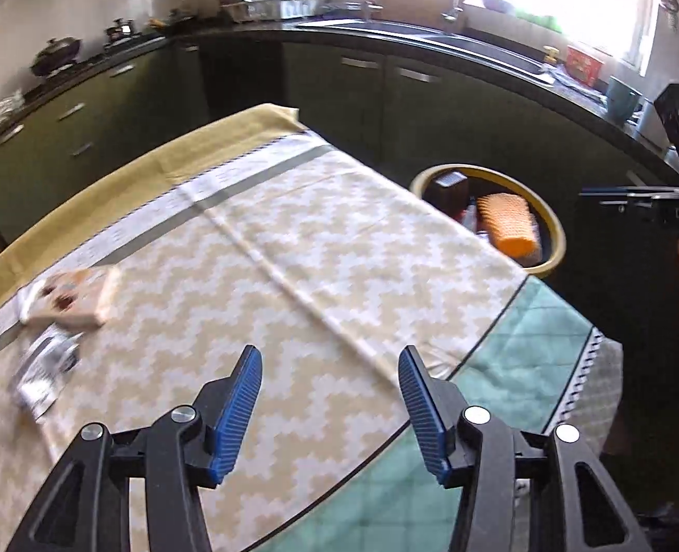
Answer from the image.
pixel (x=386, y=222) depth (from camera): 30 cm
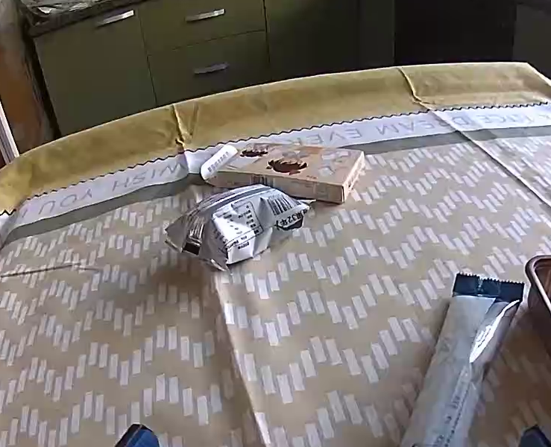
pixel (x=121, y=37) depth (from camera): 155 cm
